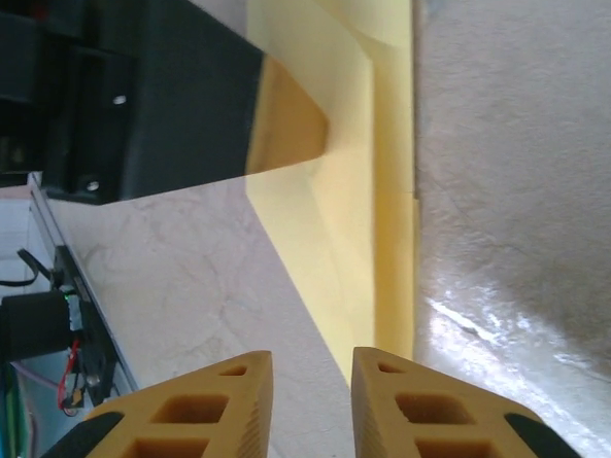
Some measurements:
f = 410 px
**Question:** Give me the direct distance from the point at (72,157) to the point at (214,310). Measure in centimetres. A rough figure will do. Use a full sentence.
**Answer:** The point at (72,157) and the point at (214,310) sit about 14 cm from each other.

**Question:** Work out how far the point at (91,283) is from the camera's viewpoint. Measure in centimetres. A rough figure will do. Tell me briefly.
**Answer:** The point at (91,283) is at a depth of 41 cm.

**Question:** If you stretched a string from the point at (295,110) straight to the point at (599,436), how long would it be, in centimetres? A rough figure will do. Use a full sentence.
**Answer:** The segment joining the point at (295,110) and the point at (599,436) has a length of 12 cm.

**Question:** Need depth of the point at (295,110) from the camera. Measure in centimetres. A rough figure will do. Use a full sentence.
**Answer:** Relative to the camera, the point at (295,110) sits at a depth of 13 cm.

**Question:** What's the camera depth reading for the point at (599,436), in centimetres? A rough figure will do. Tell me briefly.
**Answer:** The point at (599,436) is at a depth of 10 cm.

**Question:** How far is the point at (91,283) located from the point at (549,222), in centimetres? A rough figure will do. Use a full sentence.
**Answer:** The real-world distance between the point at (91,283) and the point at (549,222) is approximately 42 cm.

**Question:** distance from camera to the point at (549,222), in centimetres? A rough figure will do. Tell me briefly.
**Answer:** The point at (549,222) sits 10 cm from the camera.

